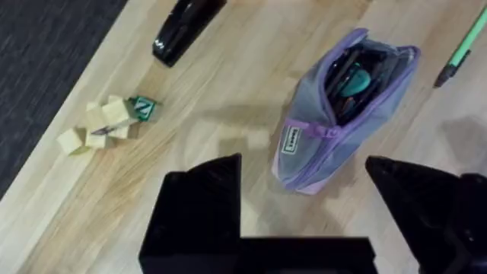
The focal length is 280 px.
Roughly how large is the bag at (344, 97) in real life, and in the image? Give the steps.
Real size ~ 22.0 cm
Opposite edges: (273, 172), (393, 47)
Size in pixels = sqrt((393 - 273)**2 + (172 - 47)**2) = 173 px
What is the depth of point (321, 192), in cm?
39.0
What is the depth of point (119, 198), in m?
0.41
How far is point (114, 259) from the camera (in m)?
0.41
